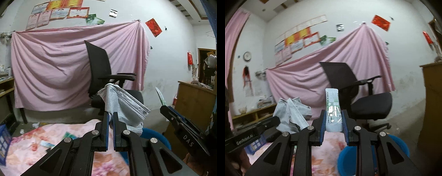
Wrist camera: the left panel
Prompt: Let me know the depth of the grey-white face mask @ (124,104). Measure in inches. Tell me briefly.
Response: The estimated depth of the grey-white face mask @ (124,104) from the camera is 4.5 in.

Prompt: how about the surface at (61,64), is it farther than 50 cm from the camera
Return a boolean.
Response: true

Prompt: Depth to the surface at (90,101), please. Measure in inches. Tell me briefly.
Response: The z-distance from the camera to the surface at (90,101) is 41.8 in.

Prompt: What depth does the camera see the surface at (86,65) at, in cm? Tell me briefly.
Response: The surface at (86,65) appears at a camera distance of 97.0 cm.

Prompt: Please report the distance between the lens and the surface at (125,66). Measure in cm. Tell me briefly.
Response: The surface at (125,66) has a depth from the camera of 115.4 cm.

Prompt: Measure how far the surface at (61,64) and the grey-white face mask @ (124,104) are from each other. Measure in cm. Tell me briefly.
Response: Straight-line distance, the surface at (61,64) to the grey-white face mask @ (124,104): 97.1 cm.

